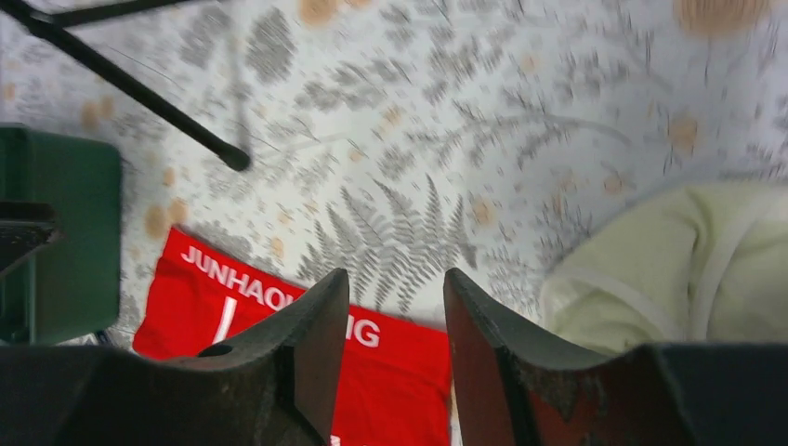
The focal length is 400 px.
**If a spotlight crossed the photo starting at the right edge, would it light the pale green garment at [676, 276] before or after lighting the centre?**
before

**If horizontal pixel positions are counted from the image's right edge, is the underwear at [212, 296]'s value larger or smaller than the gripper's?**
larger

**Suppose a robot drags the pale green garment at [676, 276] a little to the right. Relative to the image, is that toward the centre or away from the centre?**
away from the centre

